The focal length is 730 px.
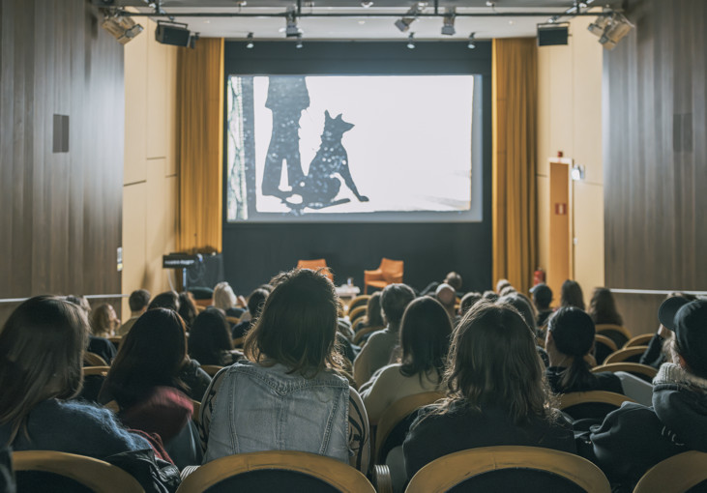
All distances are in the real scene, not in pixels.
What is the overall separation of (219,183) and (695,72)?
856 cm

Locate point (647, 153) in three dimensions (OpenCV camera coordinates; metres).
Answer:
(3.40, -1.08, 8.43)

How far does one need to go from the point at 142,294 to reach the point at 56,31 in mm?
3102

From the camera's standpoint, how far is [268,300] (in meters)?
2.12

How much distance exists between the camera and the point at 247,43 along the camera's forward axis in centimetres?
1341

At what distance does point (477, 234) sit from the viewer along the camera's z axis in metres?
13.9

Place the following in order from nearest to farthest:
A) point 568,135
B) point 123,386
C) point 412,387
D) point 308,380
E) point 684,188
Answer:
point 308,380, point 123,386, point 412,387, point 684,188, point 568,135

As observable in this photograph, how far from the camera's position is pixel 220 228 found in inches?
534

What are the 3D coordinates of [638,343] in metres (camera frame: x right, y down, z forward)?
(1.98, 0.67, 5.06)

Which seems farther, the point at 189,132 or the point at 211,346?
the point at 189,132

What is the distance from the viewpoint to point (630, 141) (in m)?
8.86

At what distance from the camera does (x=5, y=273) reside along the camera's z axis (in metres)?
6.55

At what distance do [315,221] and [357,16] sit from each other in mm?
4693

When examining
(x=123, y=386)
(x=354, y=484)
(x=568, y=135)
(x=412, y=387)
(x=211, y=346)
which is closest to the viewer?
(x=354, y=484)

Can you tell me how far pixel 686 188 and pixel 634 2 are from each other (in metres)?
2.52

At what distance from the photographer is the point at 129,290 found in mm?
10445

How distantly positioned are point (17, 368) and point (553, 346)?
6.59 feet

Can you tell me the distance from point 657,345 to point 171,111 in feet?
35.3

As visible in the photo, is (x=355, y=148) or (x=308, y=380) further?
(x=355, y=148)

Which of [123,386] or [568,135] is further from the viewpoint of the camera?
[568,135]

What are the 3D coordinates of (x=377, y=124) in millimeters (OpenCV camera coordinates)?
(453, -2291, 13664)

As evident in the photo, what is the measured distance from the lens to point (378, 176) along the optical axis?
13719 millimetres

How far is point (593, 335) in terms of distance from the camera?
2.90m
